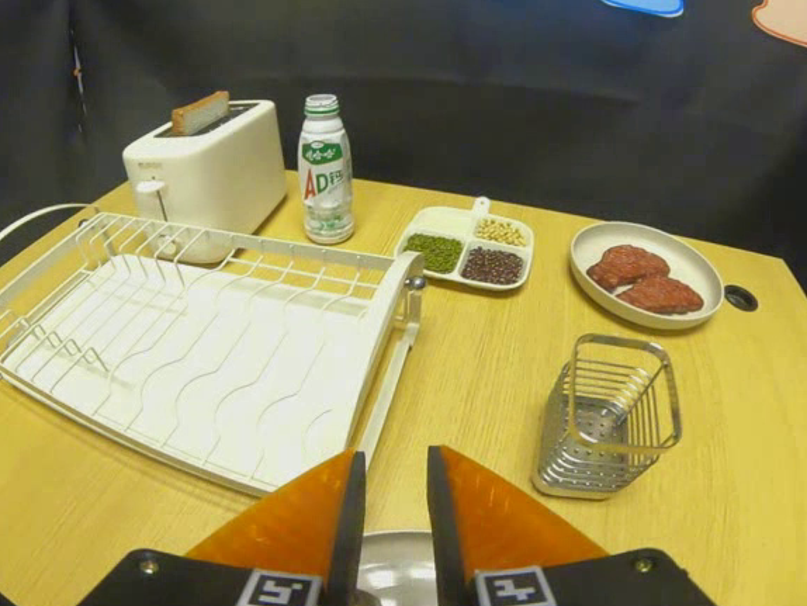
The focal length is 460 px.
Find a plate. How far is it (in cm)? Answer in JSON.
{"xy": [450, 222], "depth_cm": 60.5}
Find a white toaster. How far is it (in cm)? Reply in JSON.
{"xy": [205, 176], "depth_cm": 45.0}
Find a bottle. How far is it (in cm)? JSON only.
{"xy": [325, 155], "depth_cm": 49.2}
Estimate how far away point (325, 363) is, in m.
0.39
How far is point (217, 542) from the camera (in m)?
0.08
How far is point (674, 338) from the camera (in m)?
0.44
